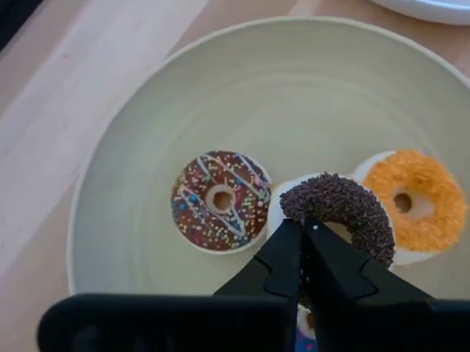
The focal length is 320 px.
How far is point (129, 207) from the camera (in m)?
0.147
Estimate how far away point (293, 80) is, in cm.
16.1
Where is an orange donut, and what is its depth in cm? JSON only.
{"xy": [417, 199], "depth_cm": 12.9}
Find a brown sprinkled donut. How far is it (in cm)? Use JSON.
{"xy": [222, 199], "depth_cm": 14.0}
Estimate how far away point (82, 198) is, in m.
0.140
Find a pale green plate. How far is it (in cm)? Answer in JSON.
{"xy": [309, 128], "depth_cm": 15.8}
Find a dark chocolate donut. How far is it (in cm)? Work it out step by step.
Location: (339, 206)
Opposite edges: (297, 186), (393, 236)
Size in the image = √((393 - 297)² + (236 - 186)²) = 108 px
Real size ≈ 3.7 cm
Depth = focal length × real size / size in the image = 320 × 3.7 / 108 = 11.0 cm
